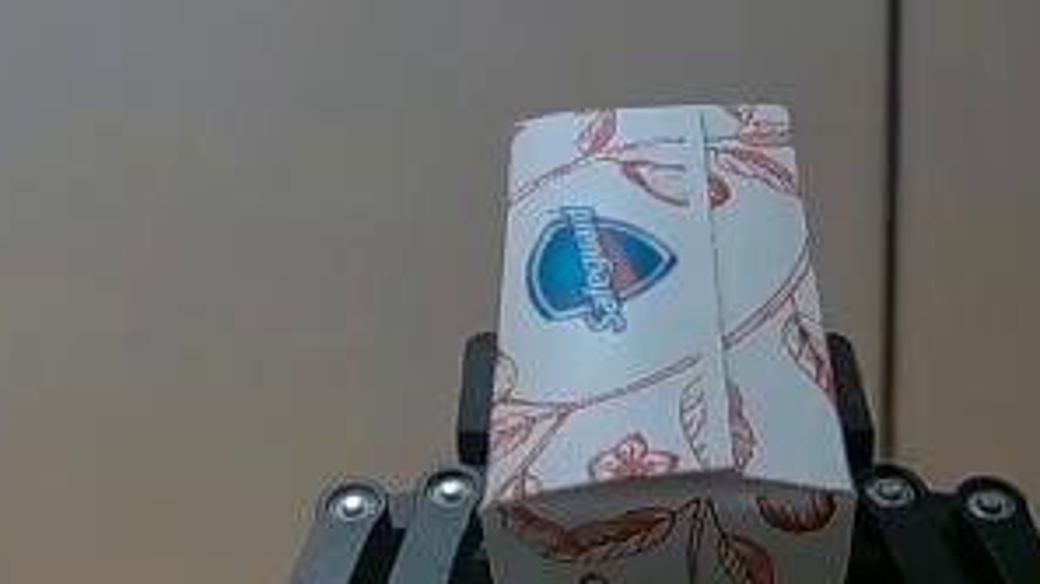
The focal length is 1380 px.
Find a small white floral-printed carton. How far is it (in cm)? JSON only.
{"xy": [667, 477], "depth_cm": 13.6}
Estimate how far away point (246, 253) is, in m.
0.439
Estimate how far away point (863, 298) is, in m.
0.427
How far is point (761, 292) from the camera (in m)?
0.150
